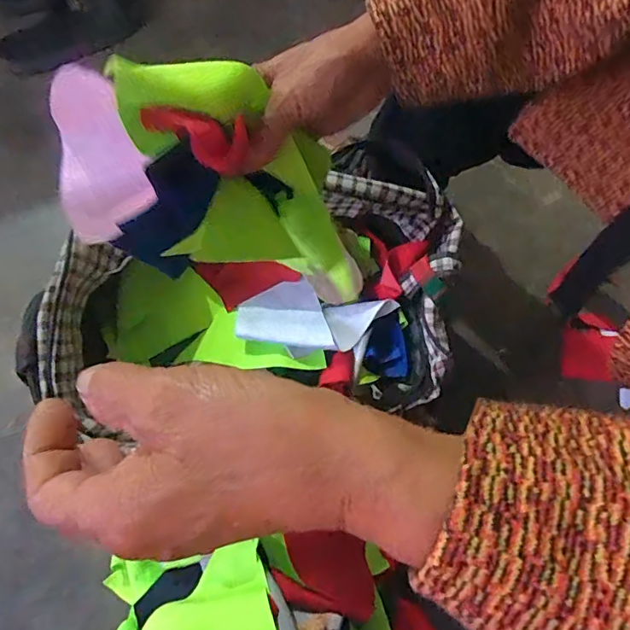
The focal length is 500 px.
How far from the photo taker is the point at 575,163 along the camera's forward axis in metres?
0.40

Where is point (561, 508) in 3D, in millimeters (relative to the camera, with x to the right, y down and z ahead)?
(69, 54, 141)

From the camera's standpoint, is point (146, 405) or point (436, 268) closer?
point (146, 405)

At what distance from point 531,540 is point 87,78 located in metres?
0.33

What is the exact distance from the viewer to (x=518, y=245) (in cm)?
77.4

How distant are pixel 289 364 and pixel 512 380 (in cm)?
32.3

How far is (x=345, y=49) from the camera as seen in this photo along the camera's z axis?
312 millimetres

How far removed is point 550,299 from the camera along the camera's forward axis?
2.360 ft

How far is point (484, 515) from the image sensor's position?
5.45 inches

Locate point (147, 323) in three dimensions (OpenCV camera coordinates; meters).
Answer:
(-0.211, 0.010, 0.636)

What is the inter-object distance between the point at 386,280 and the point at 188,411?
497 millimetres

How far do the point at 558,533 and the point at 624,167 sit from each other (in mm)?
344

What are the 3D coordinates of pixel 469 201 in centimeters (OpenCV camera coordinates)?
(24.6, -18.2, 80.5)

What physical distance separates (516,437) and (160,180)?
0.25 metres

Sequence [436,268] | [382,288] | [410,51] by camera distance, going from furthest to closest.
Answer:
1. [382,288]
2. [436,268]
3. [410,51]

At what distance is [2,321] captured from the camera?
729 millimetres

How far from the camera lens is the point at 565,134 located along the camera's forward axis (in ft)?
1.29

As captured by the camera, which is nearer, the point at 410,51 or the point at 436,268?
the point at 410,51

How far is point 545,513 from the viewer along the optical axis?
13.9 cm

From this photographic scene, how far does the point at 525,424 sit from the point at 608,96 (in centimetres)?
31.5

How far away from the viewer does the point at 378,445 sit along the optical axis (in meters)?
0.14

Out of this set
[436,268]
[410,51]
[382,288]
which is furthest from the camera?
[382,288]

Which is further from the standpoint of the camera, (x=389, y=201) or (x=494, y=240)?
(x=494, y=240)
